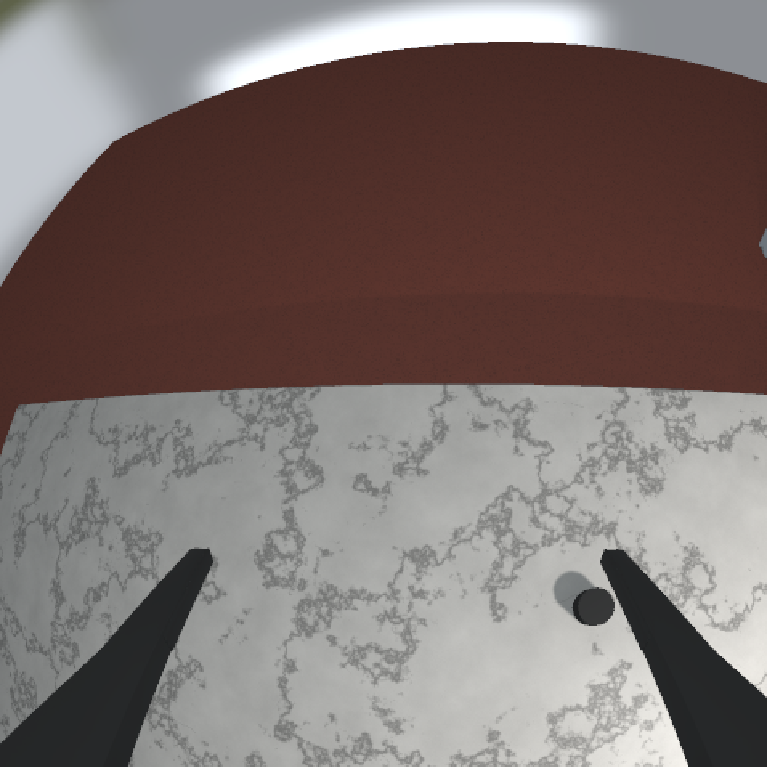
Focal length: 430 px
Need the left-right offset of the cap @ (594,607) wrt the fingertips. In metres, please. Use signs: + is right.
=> +0.152
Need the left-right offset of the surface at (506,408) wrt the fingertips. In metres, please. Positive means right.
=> +0.099
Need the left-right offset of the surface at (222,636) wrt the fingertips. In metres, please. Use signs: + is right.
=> -0.194
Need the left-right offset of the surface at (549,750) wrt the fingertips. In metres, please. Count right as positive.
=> +0.118
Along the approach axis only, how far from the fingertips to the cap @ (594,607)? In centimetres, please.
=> 15.0
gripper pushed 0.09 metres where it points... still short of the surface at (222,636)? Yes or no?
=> yes
